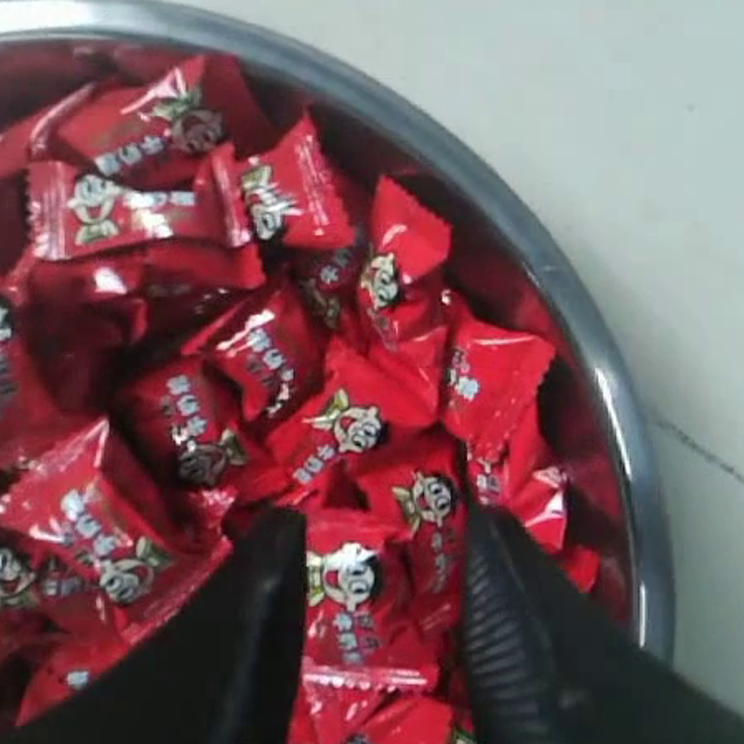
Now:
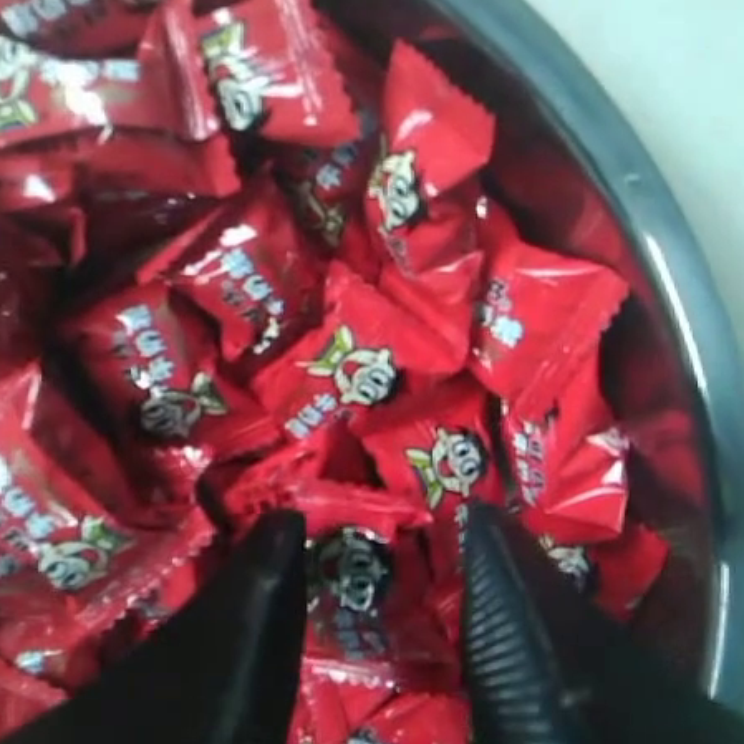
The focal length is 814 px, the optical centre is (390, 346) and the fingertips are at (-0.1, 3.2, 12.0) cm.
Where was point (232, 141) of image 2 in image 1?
[260, 248]
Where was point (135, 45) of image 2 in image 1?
[190, 181]
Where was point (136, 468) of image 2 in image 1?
[174, 506]
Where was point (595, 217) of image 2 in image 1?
[529, 301]
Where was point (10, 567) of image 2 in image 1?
[72, 588]
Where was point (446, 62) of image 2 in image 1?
[416, 190]
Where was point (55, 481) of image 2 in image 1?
[118, 507]
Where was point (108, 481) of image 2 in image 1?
[156, 513]
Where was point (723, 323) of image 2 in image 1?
[626, 376]
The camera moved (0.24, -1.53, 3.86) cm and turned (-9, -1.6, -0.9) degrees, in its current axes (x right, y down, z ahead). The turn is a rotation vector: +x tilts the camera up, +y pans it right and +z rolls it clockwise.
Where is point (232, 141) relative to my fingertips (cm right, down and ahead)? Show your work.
Match in image 1: (260, 248)
Lens distortion: small
Without the rotation = (260, 248) rotated by (9, 1.6, 0.9) degrees = (282, 113)
Disparity in x = 282 - 232 = 50 px
Pixels from centre = 282 - 390 = -108 px
Depth = (focal length * move right - pixels from centre * move ahead) / disparity = (814 * 0.24 - (-108) * 3.86) / 50 = (195.36 - (-416.88)) / 50 = 612.24 / 50 = 12.2 cm
Right of the camera = (x - centre x) * depth / focal length = (232 - 390) * 12.2 / 814 = -2.4 cm
Down from the camera = (y - centre y) * depth / focal length = (141 - 346) * 12.2 / 814 = -3.1 cm
From the fingertips = (right, down, depth) - fingertips = (-2.4, -3.1, 12.2) - (-0.1, 3.2, 12.0) = (-2.3, -6.3, 0.2) cm
Is that point where the fingertips would close? no
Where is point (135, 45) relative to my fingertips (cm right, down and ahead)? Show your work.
Match in image 1: (190, 181)
Lens distortion: small
Without the rotation = (190, 181) rotated by (9, 1.6, 0.9) degrees = (209, 41)
Disparity in x = 209 - 135 = 74 px
Pixels from centre = 209 - 390 = -181 px
Depth = (focal length * move right - pixels from centre * move ahead) / disparity = (814 * 0.24 - (-181) * 3.86) / 74 = (195.36 - (-698.66)) / 74 = 894.02 / 74 = 12.1 cm
Right of the camera = (x - centre x) * depth / focal length = (135 - 390) * 12.1 / 814 = -3.8 cm
Down from the camera = (y - centre y) * depth / focal length = (45 - 346) * 12.1 / 814 = -4.5 cm
From the fingertips = (right, down, depth) - fingertips = (-3.8, -4.5, 12.1) - (-0.1, 3.2, 12.0) = (-3.7, -7.7, 0.1) cm
Is that point where the fingertips would close? no
